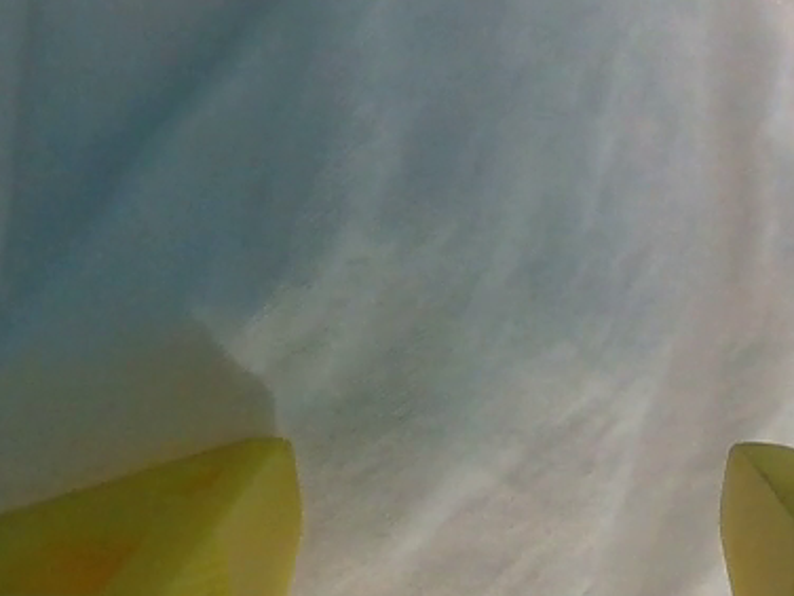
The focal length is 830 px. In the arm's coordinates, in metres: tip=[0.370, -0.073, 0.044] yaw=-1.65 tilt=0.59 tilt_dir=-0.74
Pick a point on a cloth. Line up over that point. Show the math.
Cloth: at (566, 87)
Going straight down, the gripper lands at: (434, 411)
Error right in the picture: about 0.021 m
Error up in the picture: about 0.049 m
Picture right, in the arm's axes = (cos(yaw), sin(yaw)) = (cos(-1.65), sin(-1.65)) = (-0.079, -0.997)
Picture up, in the arm's axes = (-sin(yaw), cos(yaw)) = (0.997, -0.079)
Move = error right * picture right + error up * picture up = 0.021 * (-0.079, -0.997) + 0.049 * (0.997, -0.079) = (0.047, -0.025) m
Goal = tip + move = (0.370, -0.073) + (0.047, -0.025) = (0.417, -0.098) m
Distance to move = sqrt(0.047^2 + (-0.025)^2) = 0.053 m
Lined up before moving (within 0.02 m)? 0.053 >= 0.02, so no
